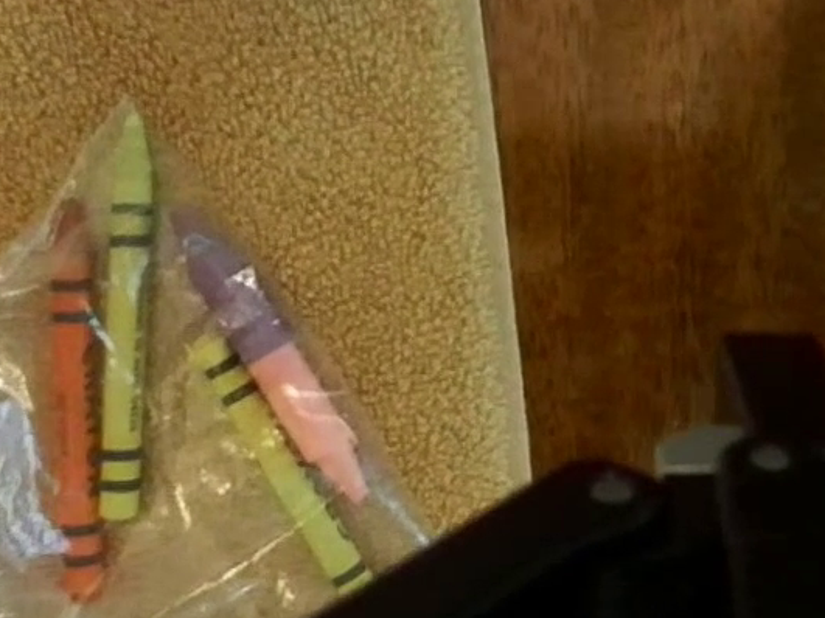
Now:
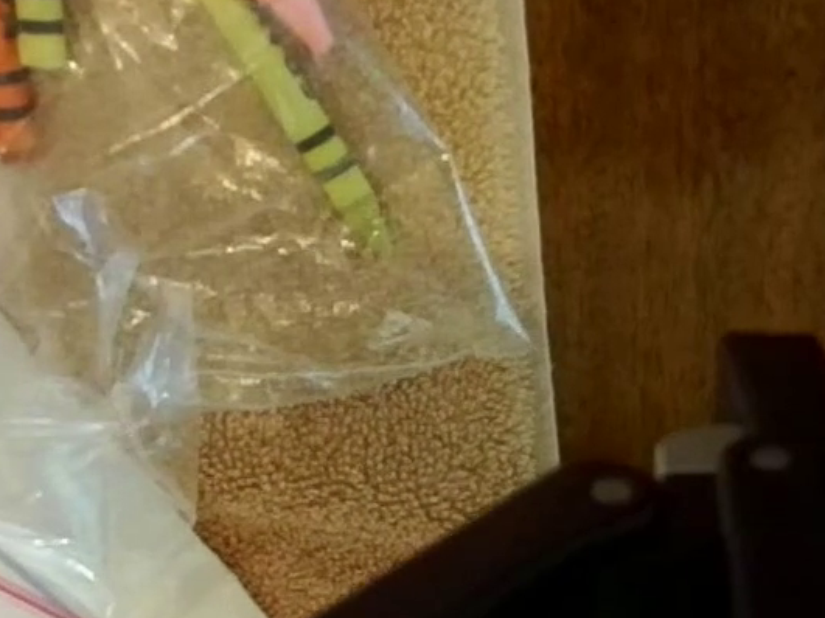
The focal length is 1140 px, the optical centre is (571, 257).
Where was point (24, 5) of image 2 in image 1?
[108, 468]
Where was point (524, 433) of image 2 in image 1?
out of view
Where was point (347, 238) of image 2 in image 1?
out of view
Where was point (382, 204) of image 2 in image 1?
out of view
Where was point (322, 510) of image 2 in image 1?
out of view
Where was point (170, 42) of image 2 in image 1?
[233, 499]
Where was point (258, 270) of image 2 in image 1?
out of view
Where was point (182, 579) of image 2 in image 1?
out of view
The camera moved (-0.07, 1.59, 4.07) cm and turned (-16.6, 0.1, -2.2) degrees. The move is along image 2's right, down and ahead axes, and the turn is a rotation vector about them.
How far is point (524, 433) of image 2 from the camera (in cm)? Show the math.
In image 1: out of view, so can't triangulate
Depth: about 23.9 cm
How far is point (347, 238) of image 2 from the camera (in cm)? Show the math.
In image 1: out of view, so can't triangulate
Depth: about 21.8 cm
